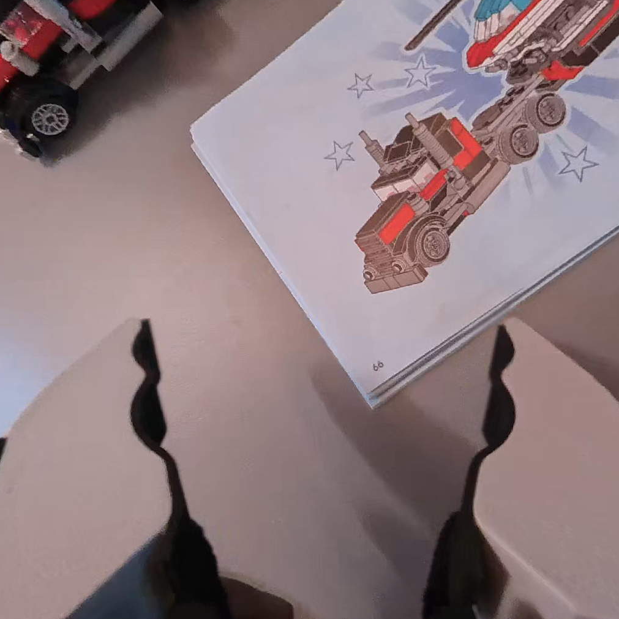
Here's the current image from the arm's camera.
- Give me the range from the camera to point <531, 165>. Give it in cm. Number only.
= 16.1
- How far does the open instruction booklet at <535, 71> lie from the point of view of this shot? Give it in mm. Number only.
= 166
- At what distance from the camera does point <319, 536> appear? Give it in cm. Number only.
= 16.4
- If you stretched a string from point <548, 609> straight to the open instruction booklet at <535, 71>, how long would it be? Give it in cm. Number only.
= 16.3
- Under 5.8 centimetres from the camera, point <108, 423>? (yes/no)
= no
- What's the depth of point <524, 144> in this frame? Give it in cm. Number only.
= 16.3
